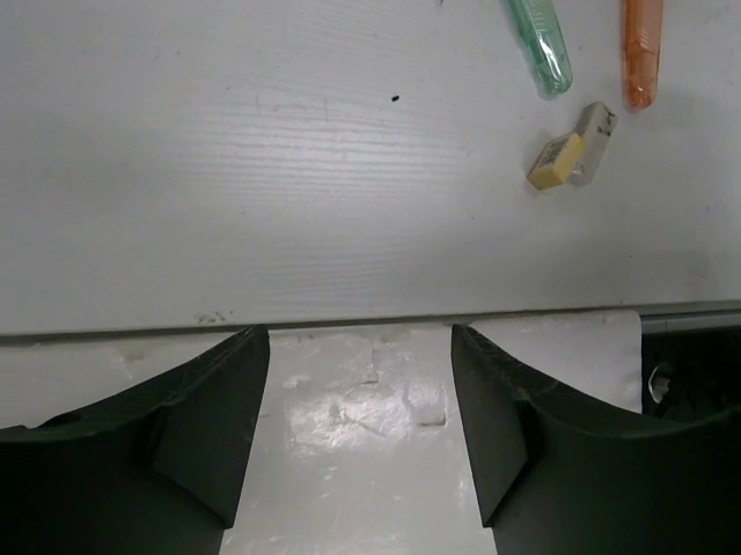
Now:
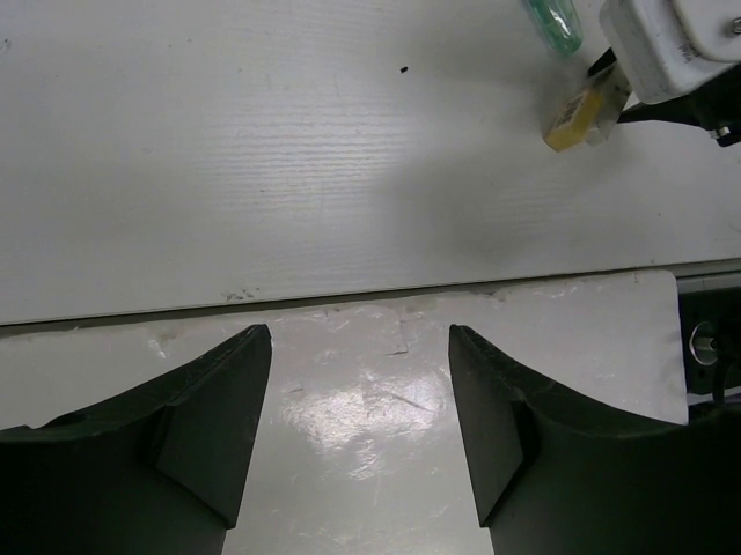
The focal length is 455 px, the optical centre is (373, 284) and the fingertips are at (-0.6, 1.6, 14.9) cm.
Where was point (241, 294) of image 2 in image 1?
[214, 316]
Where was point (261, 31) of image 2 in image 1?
[253, 49]
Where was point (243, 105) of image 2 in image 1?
[229, 124]
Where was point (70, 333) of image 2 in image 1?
[29, 350]
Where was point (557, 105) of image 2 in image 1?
[542, 145]
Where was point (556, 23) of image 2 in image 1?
[548, 63]
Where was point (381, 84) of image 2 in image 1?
[372, 112]
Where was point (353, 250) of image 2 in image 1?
[331, 277]
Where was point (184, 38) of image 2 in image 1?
[173, 51]
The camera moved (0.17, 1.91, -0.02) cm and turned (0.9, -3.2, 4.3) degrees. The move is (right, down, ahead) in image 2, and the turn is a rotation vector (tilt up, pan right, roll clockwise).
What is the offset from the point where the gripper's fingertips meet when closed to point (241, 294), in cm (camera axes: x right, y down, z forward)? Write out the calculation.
Same point in image 1: (214, 316)
Lens distortion: small
Corrected for the turn = (214, 316) rotated by (-0.9, 3.2, -4.3) degrees = (245, 333)
Disparity in y = 333 - 294 = 39 px
Pixels from centre = 333 - 284 = 49 px
Depth = (focal length × move down - pixels from centre × move ahead) / disparity = (455 × 1.91 - 49 × (-0.02)) / 39 = (869.05 - (-0.98)) / 39 = 870.03 / 39 = 22.3 cm
Right of the camera = (x - centre x) × depth / focal length = (241 - 373) × 22.3 / 455 = -6.5 cm
Down from the camera = (y - centre y) × depth / focal length = (294 - 284) × 22.3 / 455 = 0.5 cm
Offset = (right, down, depth) - fingertips = (-6.5, 0.5, 22.3) - (-0.6, 1.6, 14.9) = (-5.9, -1.1, 7.4) cm
Between the fingers? no
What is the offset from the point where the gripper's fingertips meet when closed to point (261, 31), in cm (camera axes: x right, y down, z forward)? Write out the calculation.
Same point in image 1: (253, 49)
Lens distortion: small
Corrected for the turn = (253, 49) rotated by (-0.9, 3.2, -4.3) degrees = (264, 70)
Disparity in y = 70 - 31 = 39 px
Pixels from centre = 70 - 284 = -214 px
Depth = (focal length × move down - pixels from centre × move ahead) / disparity = (455 × 1.91 - (-214) × (-0.02)) / 39 = (869.05 - 4.28) / 39 = 864.77 / 39 = 22.2 cm
Right of the camera ≈ -5.6 cm
Down from the camera ≈ -12.5 cm
Offset = (right, down, depth) - fingertips = (-5.6, -12.5, 22.2) - (-0.6, 1.6, 14.9) = (-5.0, -14.1, 7.3) cm
Between the fingers? no
